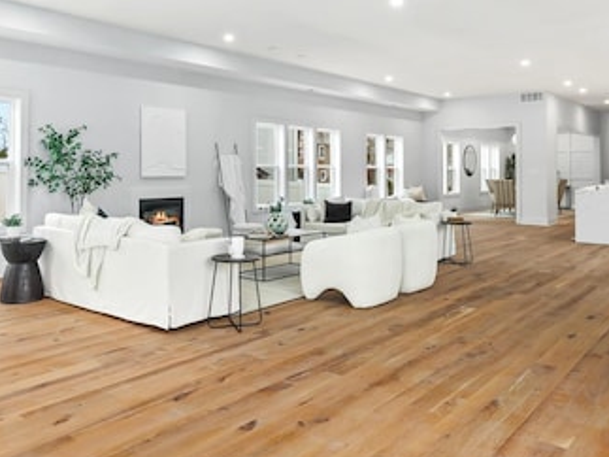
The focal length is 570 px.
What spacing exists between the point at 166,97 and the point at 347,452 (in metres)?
6.05

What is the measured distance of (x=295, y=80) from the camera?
8.92 metres

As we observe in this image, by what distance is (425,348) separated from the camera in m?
4.15

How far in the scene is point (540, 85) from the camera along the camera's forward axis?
11.1 metres

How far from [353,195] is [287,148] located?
7.08 feet

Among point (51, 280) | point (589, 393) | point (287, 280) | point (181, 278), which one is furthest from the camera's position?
point (287, 280)

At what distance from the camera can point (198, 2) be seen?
5.34 metres

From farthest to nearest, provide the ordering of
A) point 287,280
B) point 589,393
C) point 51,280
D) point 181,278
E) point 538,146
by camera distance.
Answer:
point 538,146, point 287,280, point 51,280, point 181,278, point 589,393

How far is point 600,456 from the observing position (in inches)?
107

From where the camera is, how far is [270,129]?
9.60m

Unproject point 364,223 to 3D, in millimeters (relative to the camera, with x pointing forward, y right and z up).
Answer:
(5924, 599, 71)

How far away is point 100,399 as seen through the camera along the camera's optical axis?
122 inches

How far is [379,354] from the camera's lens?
399 cm

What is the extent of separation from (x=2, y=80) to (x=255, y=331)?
4.01 m

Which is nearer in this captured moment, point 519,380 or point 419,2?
point 519,380

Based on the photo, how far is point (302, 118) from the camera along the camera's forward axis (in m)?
10.1

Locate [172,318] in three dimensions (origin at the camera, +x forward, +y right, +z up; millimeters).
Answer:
(4313, -1009, -663)

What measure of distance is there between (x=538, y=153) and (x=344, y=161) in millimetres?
4129

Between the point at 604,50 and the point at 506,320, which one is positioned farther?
the point at 604,50

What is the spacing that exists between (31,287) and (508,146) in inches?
599

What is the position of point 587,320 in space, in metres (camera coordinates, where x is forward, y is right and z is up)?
(5.04, 2.31, -0.72)

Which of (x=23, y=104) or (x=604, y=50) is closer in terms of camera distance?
(x=23, y=104)

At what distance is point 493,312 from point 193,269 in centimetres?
263
